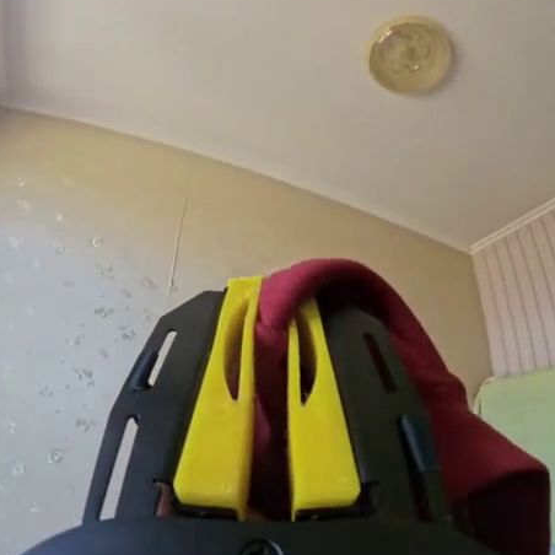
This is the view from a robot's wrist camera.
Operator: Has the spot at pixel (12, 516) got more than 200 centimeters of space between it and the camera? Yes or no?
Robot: No.
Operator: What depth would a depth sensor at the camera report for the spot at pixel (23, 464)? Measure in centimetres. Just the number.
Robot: 116
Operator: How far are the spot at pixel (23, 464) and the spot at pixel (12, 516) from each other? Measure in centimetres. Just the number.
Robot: 26
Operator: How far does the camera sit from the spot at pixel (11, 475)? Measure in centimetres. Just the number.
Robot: 111
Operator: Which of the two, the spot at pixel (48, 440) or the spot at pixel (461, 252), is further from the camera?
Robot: spot at pixel (461, 252)
